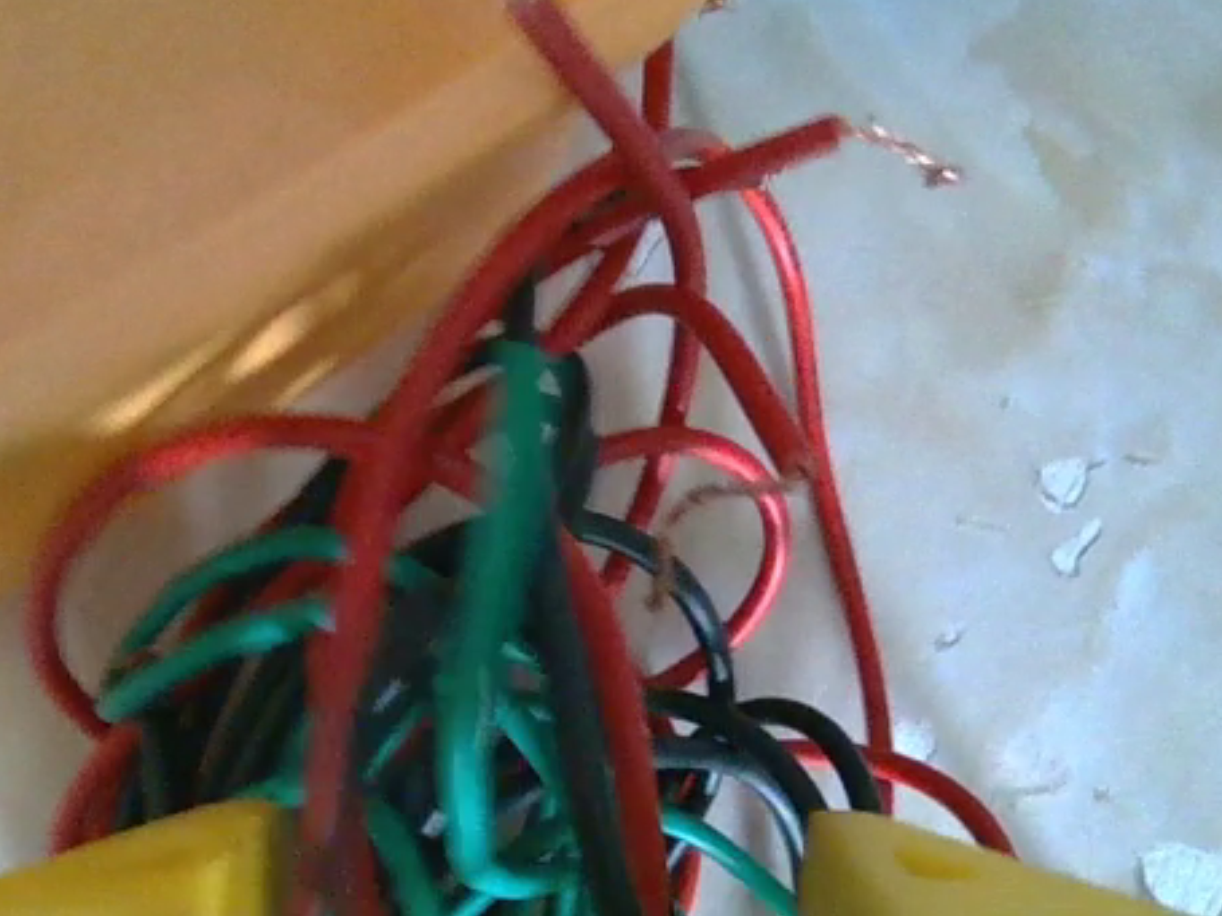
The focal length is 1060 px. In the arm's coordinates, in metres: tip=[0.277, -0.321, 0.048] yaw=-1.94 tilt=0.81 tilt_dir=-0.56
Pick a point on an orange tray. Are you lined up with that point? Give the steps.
Orange tray: pixel (14, 149)
Spot straight below the gripper: (541, 864)
Error right in the picture ≈ -0.066 m
Error up in the picture ≈ 0.087 m
Picture right, in the arm's axes = (cos(yaw), sin(yaw)) = (cos(-1.94), sin(-1.94)) = (-0.361, -0.933)
Picture up, in the arm's axes = (-sin(yaw), cos(yaw)) = (0.933, -0.361)
Move = error right × picture right + error up × picture up = -0.066 × (-0.361, -0.933) + 0.087 × (0.933, -0.361) = (0.105, 0.030) m
Target = tip + move = (0.277, -0.321) + (0.105, 0.030) = (0.382, -0.291) m
Length of the move = √(0.105² + 0.030²) = 0.109 m
Lined up (within 0.02 m)? 0.109 ≥ 0.02, so no
